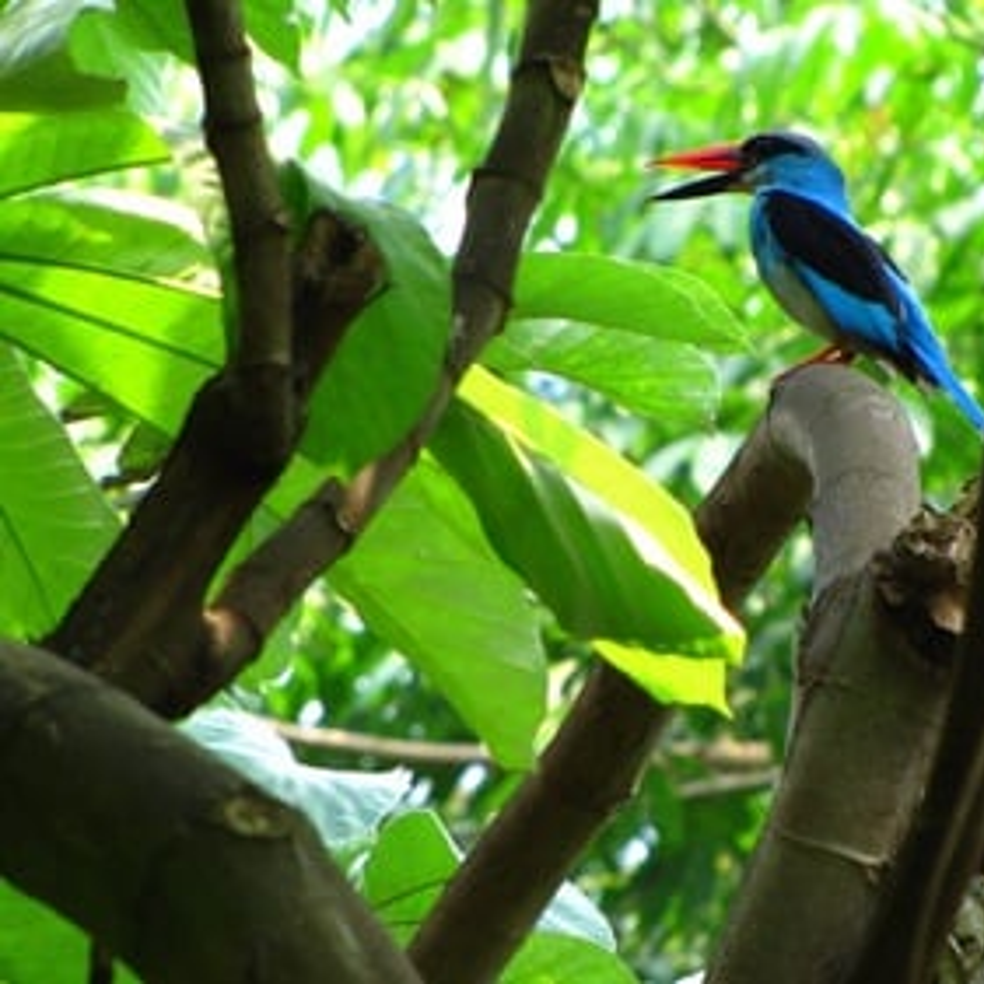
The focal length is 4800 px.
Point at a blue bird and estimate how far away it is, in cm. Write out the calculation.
Location: (824, 257)
Edges: (723, 145), (982, 428)
Apparent span = √((982 - 723)² + (428 - 145)²) = 384 px
Physical span ≈ 19.0 cm
Distance from the camera = focal length · physical span / apparent span = 4800 · 19.0 / 384 = 237.5 cm
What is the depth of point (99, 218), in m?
1.09
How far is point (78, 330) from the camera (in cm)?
110.5
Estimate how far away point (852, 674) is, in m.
1.08
